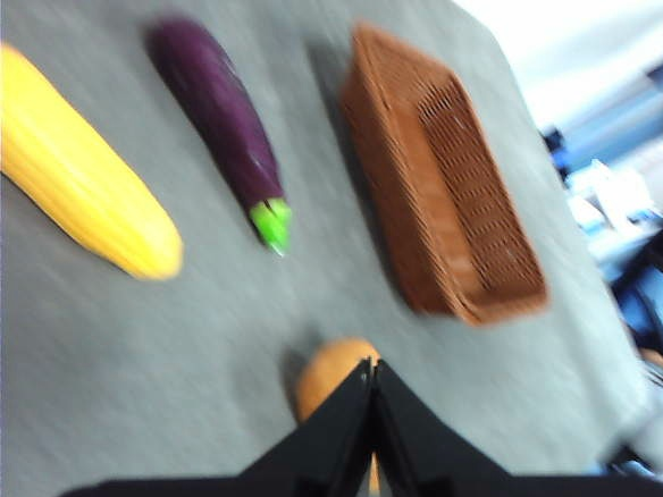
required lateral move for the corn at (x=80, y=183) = left
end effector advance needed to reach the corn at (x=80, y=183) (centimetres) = 12.2
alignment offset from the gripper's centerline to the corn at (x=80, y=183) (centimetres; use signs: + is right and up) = [-13.4, 2.7]
